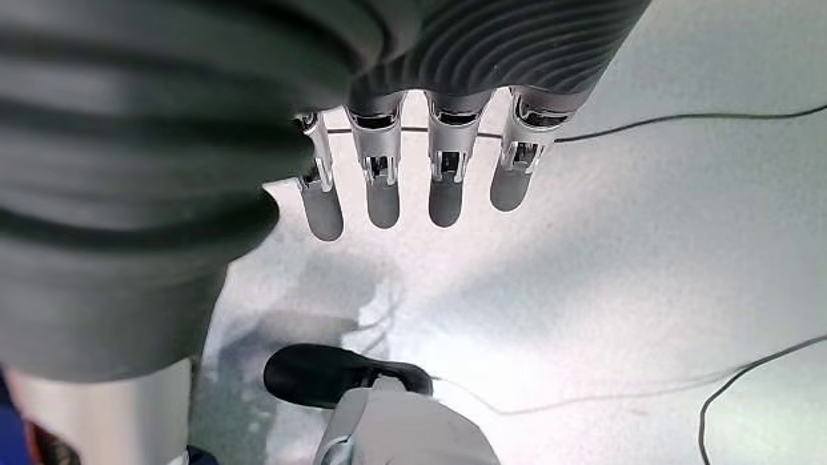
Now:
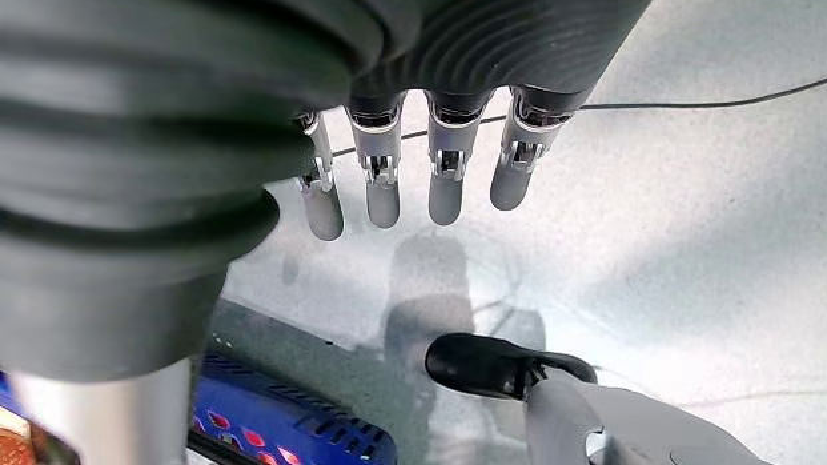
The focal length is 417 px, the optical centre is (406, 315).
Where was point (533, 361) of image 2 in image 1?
[371, 371]
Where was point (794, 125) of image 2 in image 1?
[598, 163]
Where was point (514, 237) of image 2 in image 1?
[359, 248]
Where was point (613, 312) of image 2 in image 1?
[450, 323]
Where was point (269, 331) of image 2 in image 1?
hidden
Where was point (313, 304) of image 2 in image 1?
hidden
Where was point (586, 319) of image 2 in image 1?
[426, 329]
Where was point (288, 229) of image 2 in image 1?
hidden
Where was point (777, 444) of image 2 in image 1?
[586, 441]
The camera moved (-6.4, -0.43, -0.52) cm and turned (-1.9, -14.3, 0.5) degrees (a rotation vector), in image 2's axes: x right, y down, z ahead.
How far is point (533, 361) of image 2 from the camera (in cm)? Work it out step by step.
In image 1: (371, 371)
Lens distortion: small
Without the rotation = (371, 371) rotated by (1.9, 14.3, -0.5) degrees = (476, 357)
Shift in x = 476 - 533 = -57 px
Pixels from centre = 476 - 406 = 70 px
Depth = (focal length × move right - pixels from centre × move ahead) / shift = (417 × (-6.4) - 70 × (-0.52)) / (-57) = (-2668.8 - (-36.4)) / (-57) = -2632.4 / (-57) = 46.2 cm
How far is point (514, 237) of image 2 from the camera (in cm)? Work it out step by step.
In image 1: (359, 248)
Lens distortion: small
Without the rotation = (359, 248) rotated by (1.9, 14.3, -0.5) degrees = (463, 233)
Shift in x = 463 - 514 = -51 px
Pixels from centre = 463 - 406 = 57 px
Depth = (focal length × move right - pixels from centre × move ahead) / shift = (417 × (-6.4) - 57 × (-0.52)) / (-51) = (-2668.8 - (-29.64)) / (-51) = -2639.16 / (-51) = 51.7 cm
